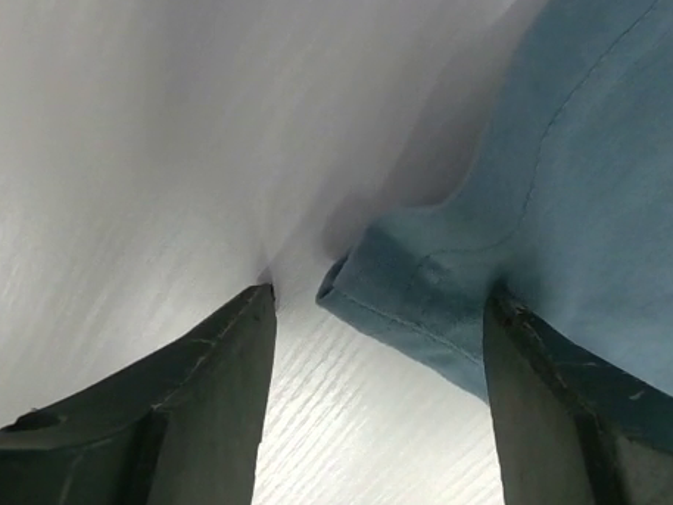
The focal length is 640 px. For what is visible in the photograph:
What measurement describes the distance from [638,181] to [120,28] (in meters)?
0.107

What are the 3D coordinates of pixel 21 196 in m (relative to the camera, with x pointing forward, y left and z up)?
(0.139, 0.067, 0.012)

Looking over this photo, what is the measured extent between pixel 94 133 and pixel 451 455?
125 millimetres

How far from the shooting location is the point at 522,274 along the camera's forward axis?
14.3 cm

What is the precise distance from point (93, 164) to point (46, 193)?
0.014m

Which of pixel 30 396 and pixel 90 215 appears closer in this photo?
pixel 90 215

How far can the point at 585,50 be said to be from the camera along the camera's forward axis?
0.114 m

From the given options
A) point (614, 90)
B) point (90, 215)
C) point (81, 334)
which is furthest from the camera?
point (81, 334)

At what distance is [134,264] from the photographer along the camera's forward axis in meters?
0.148

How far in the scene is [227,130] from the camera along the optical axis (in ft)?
0.418

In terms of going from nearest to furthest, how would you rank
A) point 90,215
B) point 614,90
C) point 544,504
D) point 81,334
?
point 544,504 < point 614,90 < point 90,215 < point 81,334

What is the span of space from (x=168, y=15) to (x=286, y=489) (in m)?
0.138

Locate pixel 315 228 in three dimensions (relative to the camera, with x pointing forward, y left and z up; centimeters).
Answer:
(14.0, 0.4, 0.5)

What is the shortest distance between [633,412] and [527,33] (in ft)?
0.230

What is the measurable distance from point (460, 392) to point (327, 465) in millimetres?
47

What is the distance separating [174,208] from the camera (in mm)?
138

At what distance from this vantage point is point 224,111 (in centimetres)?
12.5

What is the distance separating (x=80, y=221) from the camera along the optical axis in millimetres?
142

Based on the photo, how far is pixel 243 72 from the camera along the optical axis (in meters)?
0.121

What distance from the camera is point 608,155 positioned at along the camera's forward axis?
125 mm

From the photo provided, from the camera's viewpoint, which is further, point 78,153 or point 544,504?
point 78,153

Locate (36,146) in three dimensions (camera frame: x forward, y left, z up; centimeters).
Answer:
(13.2, 6.1, 2.2)
